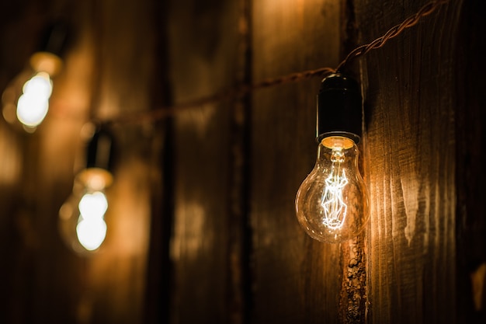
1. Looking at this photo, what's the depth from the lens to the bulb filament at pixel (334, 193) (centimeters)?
74.9cm.
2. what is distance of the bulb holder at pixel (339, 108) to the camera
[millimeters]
755mm.
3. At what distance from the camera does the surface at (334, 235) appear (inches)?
29.3in.
